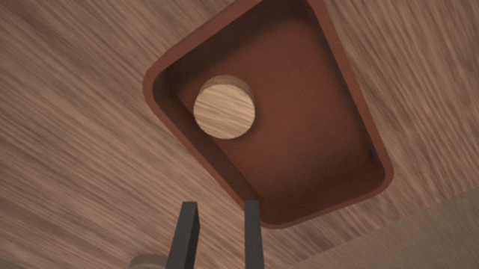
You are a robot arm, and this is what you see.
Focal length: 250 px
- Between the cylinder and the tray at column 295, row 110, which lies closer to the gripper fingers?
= cylinder
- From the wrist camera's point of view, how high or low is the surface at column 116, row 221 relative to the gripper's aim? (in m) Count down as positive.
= 0.201
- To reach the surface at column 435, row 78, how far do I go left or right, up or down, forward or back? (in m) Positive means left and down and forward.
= [-0.197, -0.025, 0.144]
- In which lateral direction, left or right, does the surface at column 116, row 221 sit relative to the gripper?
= left
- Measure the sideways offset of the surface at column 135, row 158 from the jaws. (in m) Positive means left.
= 0.117
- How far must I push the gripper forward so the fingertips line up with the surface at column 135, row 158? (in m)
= 0.161
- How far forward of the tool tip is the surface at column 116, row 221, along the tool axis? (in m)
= 0.169
